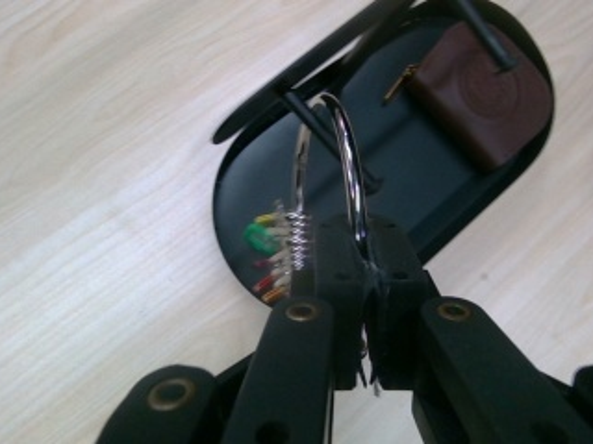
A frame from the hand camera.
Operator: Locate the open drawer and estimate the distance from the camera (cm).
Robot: No open drawer in view, so I can't say.
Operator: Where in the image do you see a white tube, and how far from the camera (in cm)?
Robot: I can't tell, because I don't see any white tube.
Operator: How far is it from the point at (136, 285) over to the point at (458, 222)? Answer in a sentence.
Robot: The distance of the point at (136, 285) from the point at (458, 222) is about 24.4 cm.
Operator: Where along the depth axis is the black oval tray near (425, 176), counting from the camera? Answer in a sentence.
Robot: The depth of the black oval tray near (425, 176) is 31.5 cm.
